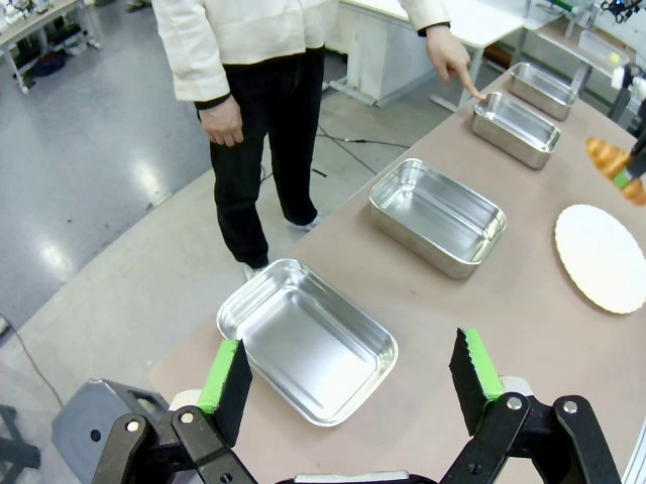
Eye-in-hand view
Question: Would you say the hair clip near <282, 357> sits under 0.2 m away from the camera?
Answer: not in view

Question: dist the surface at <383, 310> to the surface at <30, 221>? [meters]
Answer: 2.209

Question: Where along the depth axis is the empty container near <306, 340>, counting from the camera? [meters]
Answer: 0.443

